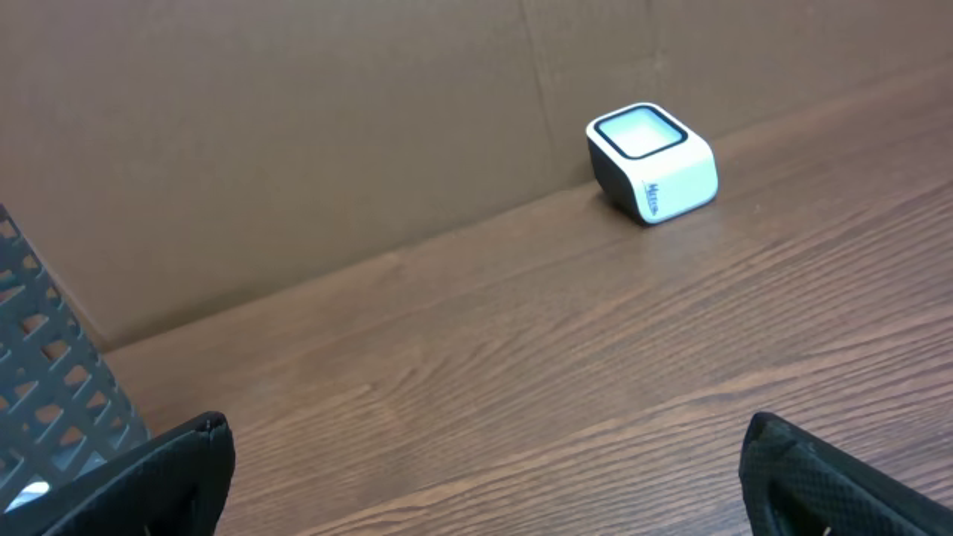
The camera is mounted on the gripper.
Prompt: i need the depth for the basket
A rough figure will do. Tell me briefly.
Response: The basket appears at a camera distance of 28 centimetres.

Prompt: Give your best guess for how wide the barcode scanner is. A rough figure will do. Tell me briefly.
Response: Width-wise, the barcode scanner comes in at 12 centimetres.

Prompt: Which is at a greater distance from the camera, the brown cardboard panel or the barcode scanner? Answer in a sentence.
Response: Seen from the camera, of the brown cardboard panel and the barcode scanner the further one is the brown cardboard panel.

Prompt: Length of the straight line joining the brown cardboard panel @ column 298, row 134 and the barcode scanner @ column 652, row 161? A rough figure will do. Answer in a sentence.
Response: From the brown cardboard panel to the barcode scanner it is 40 centimetres.

